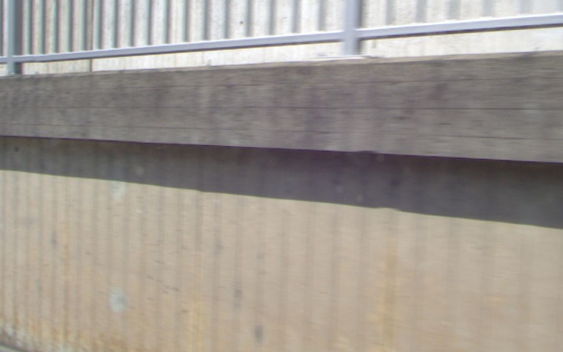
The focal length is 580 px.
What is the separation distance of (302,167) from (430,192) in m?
0.56

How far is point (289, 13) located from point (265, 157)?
4461 millimetres

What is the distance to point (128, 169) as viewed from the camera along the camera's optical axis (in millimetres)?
3058

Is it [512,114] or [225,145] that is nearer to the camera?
[512,114]

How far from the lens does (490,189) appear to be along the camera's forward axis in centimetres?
199

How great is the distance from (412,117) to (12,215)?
2.71 m

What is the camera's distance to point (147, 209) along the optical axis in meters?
2.98

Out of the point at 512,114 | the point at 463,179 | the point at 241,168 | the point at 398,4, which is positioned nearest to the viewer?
the point at 512,114

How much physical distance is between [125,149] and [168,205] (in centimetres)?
40

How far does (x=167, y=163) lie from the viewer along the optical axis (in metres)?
2.89

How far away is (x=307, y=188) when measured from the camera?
7.96ft

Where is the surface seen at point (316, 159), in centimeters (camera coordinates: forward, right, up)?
(239, 15, 6)

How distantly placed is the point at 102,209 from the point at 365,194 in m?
1.58

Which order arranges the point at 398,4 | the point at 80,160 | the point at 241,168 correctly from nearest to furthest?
the point at 398,4, the point at 241,168, the point at 80,160

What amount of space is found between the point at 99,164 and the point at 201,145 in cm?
85

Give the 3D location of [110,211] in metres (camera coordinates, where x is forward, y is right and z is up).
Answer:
(3.17, -0.89, -0.18)

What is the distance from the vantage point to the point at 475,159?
6.29ft

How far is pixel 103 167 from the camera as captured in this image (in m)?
3.16

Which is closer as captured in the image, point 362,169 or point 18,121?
point 362,169

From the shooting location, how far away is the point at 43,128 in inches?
129

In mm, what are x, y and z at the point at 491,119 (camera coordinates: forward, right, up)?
(1895, 702, 181)

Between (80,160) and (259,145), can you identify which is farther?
(80,160)

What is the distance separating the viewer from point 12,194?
3680 millimetres
